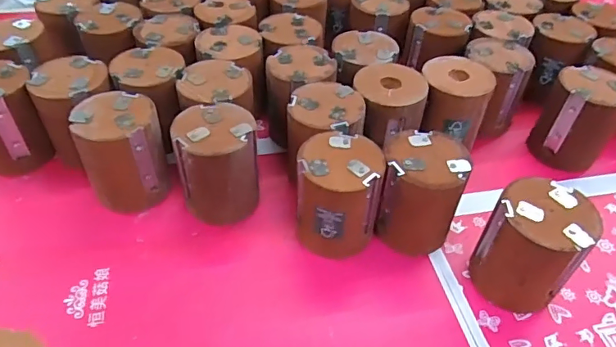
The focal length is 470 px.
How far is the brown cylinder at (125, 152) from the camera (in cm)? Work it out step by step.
Edge pixels: (103, 92), (142, 211)
True size ≈ 13.0 cm
Size in the image = √((142 − 103)² + (211 − 92)²) = 125 px
Distance from the camera = focal length × true size / size in the image = 470 × 13.0 / 125 = 48.9 cm
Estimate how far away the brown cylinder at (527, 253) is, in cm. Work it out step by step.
Edge pixels: (574, 189), (491, 303)
True size ≈ 12.6 cm
Size in the image = √((574 − 491)² + (303 − 189)²) = 141 px
Distance from the camera = focal length × true size / size in the image = 470 × 12.6 / 141 = 42.0 cm
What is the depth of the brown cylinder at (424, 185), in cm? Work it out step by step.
Edge pixels: (424, 132), (424, 254)
True size ≈ 12.1 cm
Size in the image = 254 − 132 = 122 px
Distance from the camera = focal length × true size / size in the image = 470 × 12.1 / 122 = 46.6 cm
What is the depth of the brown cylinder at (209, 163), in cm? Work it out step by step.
Edge pixels: (215, 103), (215, 225)
True size ≈ 12.5 cm
Size in the image = 225 − 103 = 122 px
Distance from the camera = focal length × true size / size in the image = 470 × 12.5 / 122 = 48.2 cm
